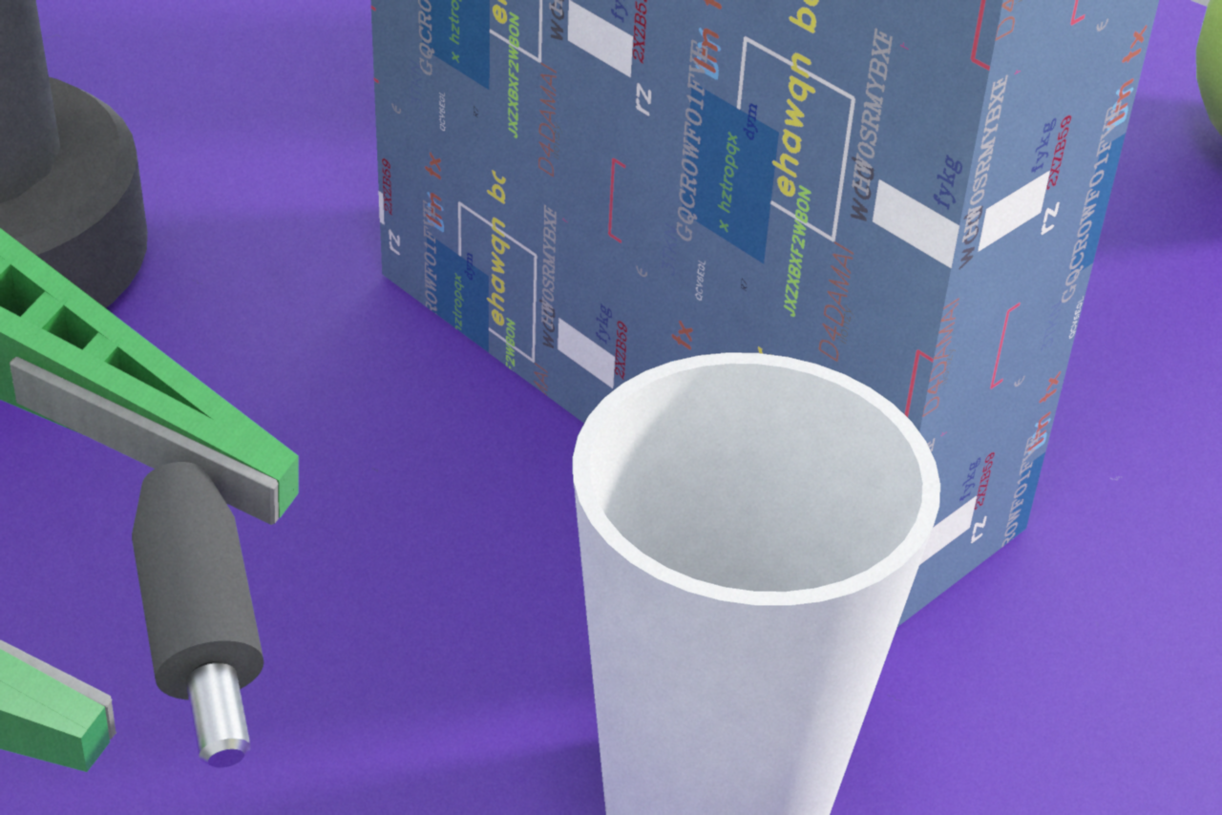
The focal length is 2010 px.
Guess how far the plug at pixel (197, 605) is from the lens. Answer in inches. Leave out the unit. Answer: 8.6
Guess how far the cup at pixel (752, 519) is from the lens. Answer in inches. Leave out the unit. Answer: 15.8
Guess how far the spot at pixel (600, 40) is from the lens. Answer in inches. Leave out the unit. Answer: 17.2
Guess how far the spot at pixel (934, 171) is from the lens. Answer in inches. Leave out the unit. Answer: 15.0
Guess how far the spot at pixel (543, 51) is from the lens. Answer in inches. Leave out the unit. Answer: 17.9
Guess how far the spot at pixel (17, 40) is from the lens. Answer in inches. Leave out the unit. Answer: 19.5
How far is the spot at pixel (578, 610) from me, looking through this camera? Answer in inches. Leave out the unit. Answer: 18.2
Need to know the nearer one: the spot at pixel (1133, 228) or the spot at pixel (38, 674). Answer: spot at pixel (38, 674)
